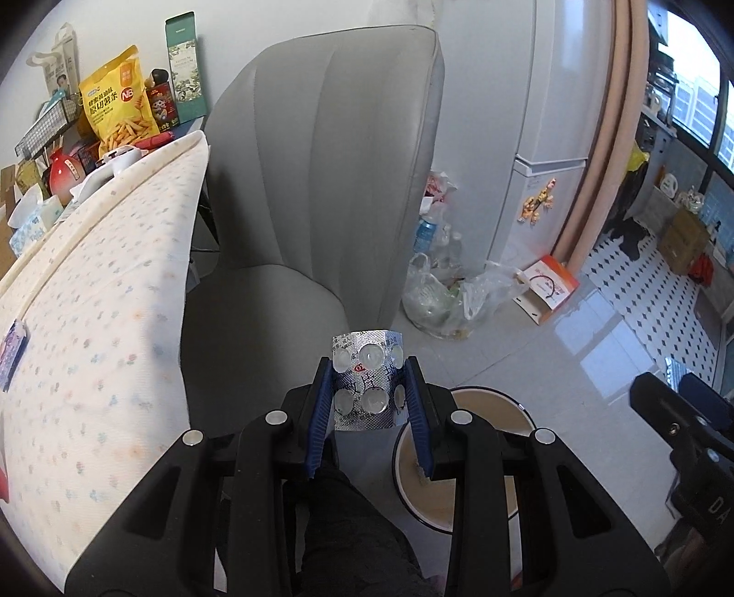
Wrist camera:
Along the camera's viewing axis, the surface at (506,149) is 648 mm out.
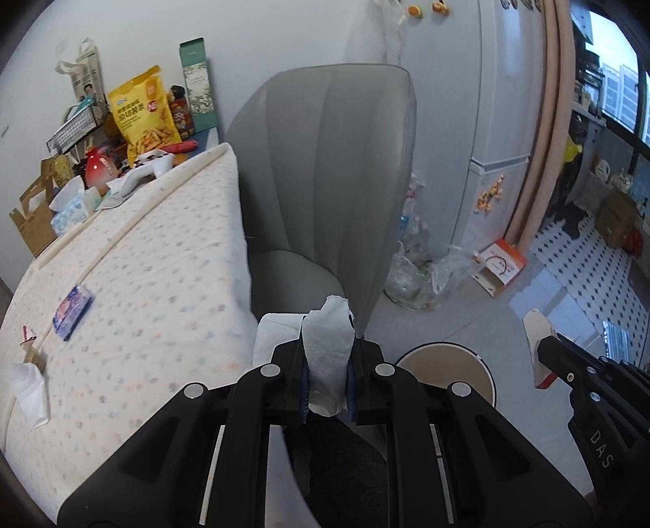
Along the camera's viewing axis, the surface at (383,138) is 320 mm out.
